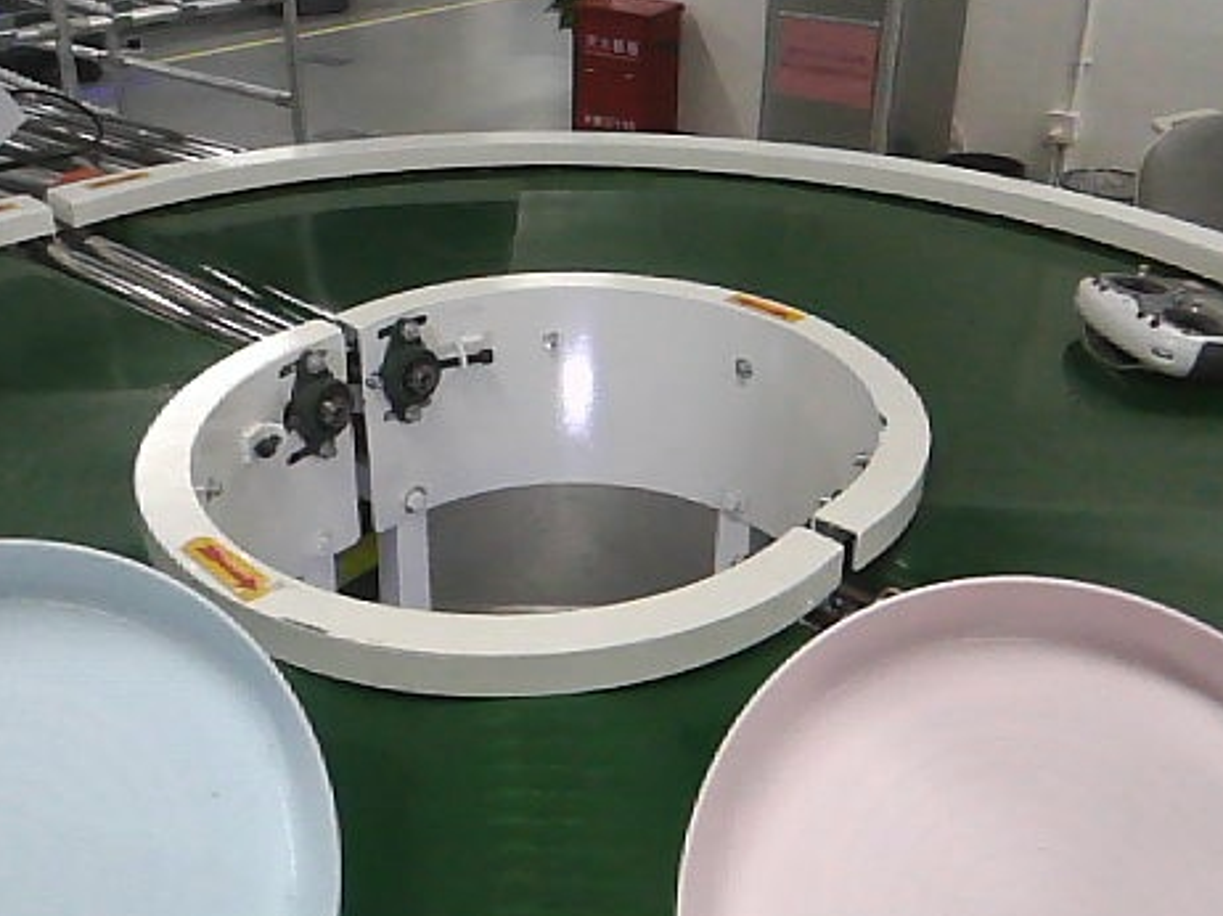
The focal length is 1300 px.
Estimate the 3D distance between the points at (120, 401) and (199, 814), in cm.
87.8
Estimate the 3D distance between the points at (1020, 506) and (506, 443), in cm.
55.2
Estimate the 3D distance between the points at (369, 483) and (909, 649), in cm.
98.2
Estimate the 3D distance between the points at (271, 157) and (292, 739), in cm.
142.4
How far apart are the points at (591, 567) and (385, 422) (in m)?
1.113
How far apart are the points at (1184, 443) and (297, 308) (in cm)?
86.6
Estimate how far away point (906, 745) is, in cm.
36.2
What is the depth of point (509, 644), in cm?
78.9
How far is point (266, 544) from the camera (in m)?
1.180
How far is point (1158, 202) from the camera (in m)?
1.667
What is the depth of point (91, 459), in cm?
106.9
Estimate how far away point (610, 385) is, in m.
1.349
